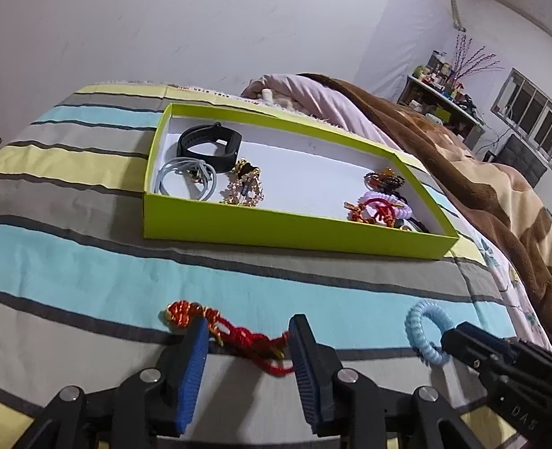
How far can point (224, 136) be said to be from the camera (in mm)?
257

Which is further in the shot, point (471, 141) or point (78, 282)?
point (471, 141)

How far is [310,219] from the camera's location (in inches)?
6.55

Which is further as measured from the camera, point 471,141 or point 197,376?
point 471,141

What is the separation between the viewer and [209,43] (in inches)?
40.42

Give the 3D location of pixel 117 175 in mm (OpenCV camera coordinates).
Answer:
(-120, -41, 186)

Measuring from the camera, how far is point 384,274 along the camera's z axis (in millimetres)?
203

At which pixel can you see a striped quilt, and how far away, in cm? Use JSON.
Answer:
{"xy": [81, 266], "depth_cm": 12.4}

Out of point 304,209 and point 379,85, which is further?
point 379,85

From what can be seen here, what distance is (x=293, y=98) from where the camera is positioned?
2.053 ft

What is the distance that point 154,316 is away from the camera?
122mm

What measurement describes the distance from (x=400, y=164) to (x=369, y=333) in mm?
238

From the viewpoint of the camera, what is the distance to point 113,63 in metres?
0.847

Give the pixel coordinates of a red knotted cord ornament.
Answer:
(238, 336)

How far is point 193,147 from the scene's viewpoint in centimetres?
24.3

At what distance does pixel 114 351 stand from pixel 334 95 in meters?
0.659

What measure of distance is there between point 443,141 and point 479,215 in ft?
1.324

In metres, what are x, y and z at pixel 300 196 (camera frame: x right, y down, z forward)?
(0.021, -0.024, 0.236)

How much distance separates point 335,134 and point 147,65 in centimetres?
105.4

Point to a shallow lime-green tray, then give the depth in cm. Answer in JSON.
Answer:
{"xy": [287, 230], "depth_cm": 17.0}

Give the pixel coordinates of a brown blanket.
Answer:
(490,194)
